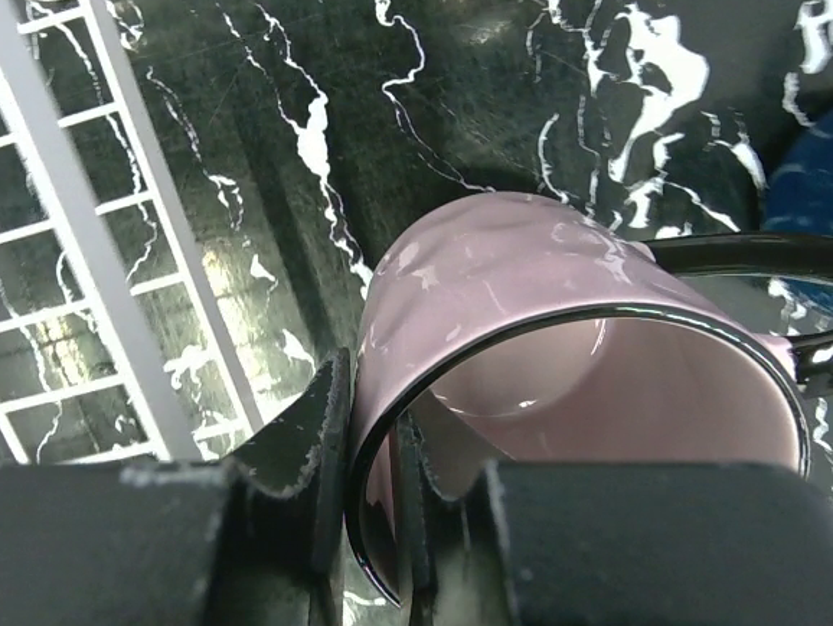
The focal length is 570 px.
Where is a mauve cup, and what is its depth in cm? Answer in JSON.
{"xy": [613, 333], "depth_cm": 16.7}
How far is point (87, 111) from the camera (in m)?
0.203
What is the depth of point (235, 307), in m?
0.221
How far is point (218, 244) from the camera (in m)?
0.215
